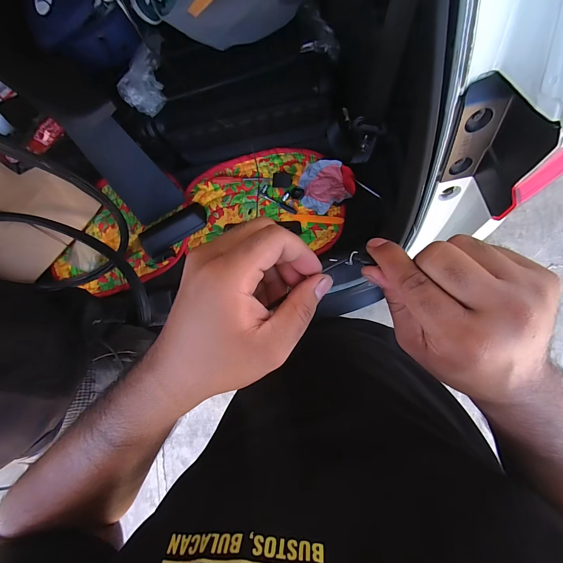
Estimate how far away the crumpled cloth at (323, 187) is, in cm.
84.5
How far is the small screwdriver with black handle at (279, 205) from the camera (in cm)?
88.3
